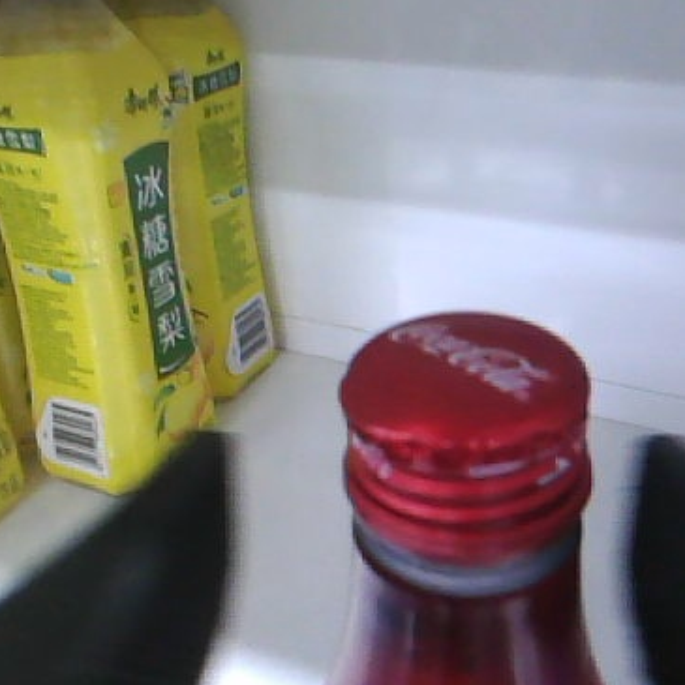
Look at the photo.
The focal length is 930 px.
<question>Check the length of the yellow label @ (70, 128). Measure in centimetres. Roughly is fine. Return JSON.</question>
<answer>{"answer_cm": 17}</answer>
